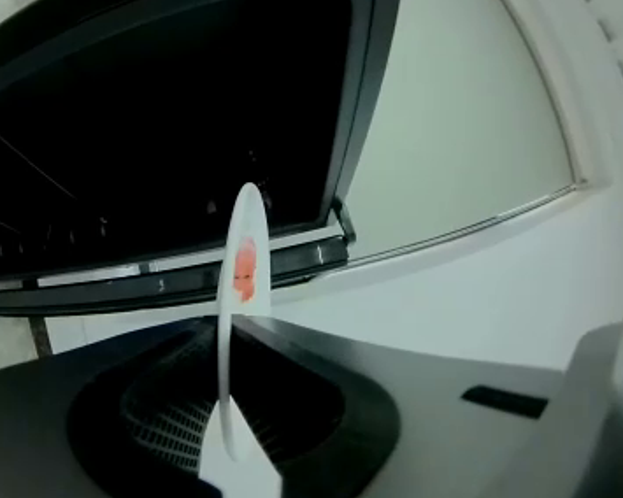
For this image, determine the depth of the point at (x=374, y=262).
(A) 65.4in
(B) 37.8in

(B)

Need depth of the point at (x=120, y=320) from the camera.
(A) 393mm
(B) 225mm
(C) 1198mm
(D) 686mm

(D)

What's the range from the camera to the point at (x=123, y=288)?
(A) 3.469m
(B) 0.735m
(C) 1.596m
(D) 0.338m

(D)

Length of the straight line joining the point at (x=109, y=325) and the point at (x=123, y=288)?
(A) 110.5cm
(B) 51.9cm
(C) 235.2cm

(B)

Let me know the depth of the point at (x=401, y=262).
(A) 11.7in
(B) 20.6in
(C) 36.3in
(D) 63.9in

(C)

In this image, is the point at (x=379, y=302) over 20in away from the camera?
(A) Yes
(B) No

(A)

